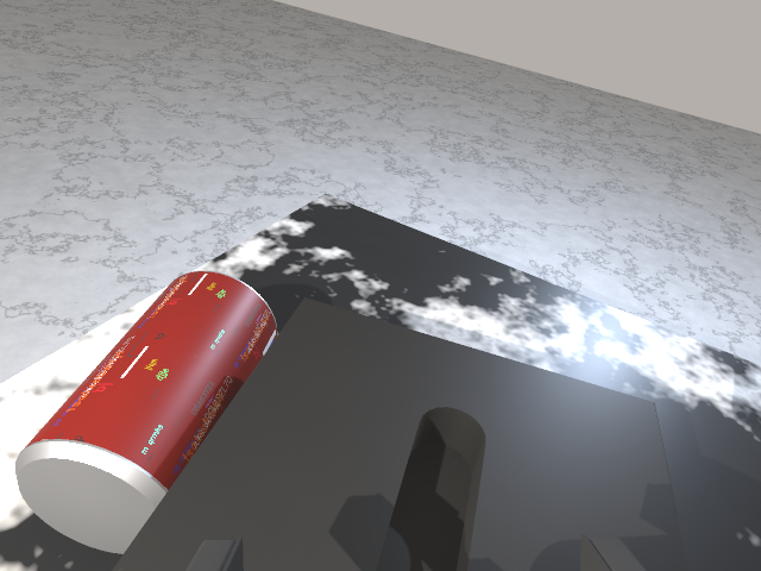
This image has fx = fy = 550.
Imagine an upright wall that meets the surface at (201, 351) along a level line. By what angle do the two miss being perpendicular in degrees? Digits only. 27
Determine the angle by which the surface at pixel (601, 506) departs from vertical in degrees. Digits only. 90
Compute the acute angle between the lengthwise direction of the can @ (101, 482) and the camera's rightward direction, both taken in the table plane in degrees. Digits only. 80
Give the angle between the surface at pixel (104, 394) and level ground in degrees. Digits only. 13
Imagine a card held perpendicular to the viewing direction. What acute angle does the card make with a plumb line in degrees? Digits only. 35
